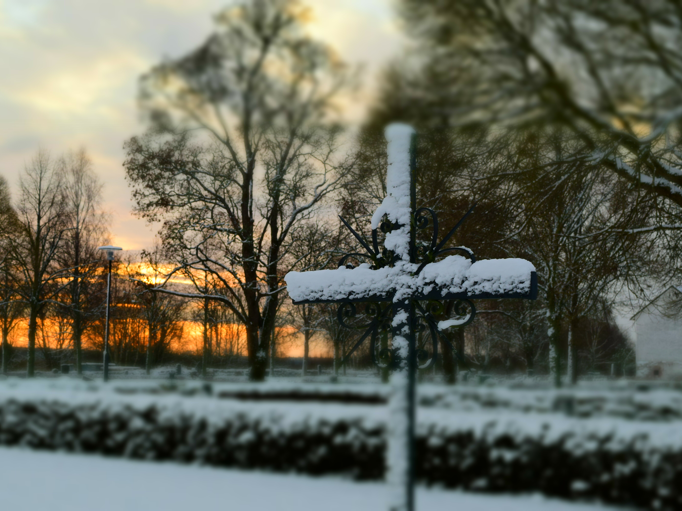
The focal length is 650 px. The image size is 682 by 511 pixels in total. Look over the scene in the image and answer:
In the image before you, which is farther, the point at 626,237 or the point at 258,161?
the point at 258,161

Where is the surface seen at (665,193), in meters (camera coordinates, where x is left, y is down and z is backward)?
(-4.02, -0.77, -8.17)

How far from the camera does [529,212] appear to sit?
322 inches

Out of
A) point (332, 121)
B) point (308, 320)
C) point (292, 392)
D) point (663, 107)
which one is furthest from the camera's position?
point (308, 320)

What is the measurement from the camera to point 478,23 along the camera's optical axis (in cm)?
421

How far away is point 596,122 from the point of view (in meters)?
3.77

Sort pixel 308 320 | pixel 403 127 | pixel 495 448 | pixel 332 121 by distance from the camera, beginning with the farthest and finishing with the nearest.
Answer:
pixel 308 320 → pixel 332 121 → pixel 495 448 → pixel 403 127

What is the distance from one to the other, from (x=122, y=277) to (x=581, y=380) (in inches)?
850

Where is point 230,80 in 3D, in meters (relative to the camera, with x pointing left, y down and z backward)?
(2.75, -4.36, -16.20)

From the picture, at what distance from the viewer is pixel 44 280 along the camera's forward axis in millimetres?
26712

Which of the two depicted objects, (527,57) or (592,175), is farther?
(592,175)

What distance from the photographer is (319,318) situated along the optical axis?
33611mm

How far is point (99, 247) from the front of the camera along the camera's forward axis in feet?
86.2

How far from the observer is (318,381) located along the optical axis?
29862mm

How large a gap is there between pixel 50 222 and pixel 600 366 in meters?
41.1

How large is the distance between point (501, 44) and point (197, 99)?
1399cm

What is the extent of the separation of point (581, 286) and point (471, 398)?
12908 millimetres

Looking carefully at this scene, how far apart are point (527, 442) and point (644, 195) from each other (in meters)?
3.83

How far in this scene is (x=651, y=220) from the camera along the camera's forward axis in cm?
1189

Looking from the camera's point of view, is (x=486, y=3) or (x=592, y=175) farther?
(x=592, y=175)

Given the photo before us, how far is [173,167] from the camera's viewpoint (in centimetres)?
1820

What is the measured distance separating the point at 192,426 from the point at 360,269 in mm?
6452

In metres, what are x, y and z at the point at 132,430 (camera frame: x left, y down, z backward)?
(3.18, 2.66, -9.88)
